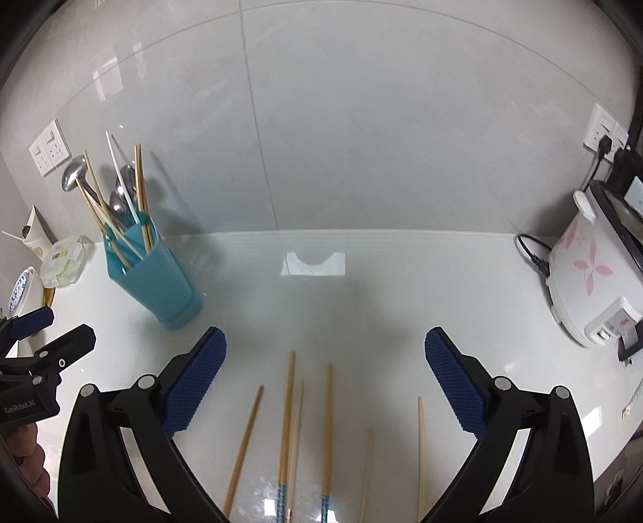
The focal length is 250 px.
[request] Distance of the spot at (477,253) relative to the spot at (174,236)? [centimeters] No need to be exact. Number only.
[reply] 56
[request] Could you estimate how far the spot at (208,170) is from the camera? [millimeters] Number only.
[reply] 309
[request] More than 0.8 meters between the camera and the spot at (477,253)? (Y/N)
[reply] N
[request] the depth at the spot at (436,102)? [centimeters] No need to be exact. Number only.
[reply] 23
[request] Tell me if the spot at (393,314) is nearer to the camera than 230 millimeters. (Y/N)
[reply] N
